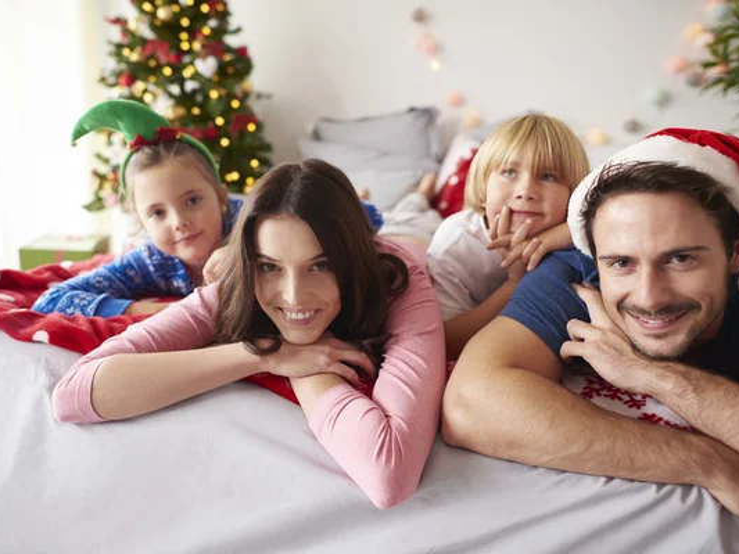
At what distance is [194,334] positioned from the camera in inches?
52.2

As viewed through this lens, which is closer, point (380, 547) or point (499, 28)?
point (380, 547)

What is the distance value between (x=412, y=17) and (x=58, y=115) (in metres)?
2.16

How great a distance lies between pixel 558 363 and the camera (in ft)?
4.06

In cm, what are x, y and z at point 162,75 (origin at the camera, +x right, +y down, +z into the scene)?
(-109, -106, 317)

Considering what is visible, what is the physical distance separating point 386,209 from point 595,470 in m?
2.16

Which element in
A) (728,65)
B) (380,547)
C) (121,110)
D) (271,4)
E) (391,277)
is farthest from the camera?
(271,4)

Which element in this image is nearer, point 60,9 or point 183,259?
point 183,259

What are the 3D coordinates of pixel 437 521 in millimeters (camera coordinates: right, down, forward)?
(113, 409, 1008)

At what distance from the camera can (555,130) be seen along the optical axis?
1603 mm

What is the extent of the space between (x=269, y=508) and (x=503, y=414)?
1.44ft

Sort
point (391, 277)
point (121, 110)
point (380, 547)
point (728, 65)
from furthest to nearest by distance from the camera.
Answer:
point (728, 65), point (121, 110), point (391, 277), point (380, 547)

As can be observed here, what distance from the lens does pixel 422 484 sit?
105cm

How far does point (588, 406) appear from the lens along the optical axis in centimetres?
109

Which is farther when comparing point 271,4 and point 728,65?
point 271,4

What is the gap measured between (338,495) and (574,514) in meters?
0.40

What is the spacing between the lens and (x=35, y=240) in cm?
316

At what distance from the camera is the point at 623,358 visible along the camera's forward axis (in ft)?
3.72

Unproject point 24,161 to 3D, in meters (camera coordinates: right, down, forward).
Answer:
(-1.93, -0.65, 3.34)

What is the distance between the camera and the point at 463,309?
161 cm

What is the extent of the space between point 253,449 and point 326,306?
12.4 inches

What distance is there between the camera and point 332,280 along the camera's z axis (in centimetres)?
122

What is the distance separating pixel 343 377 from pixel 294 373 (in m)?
0.10
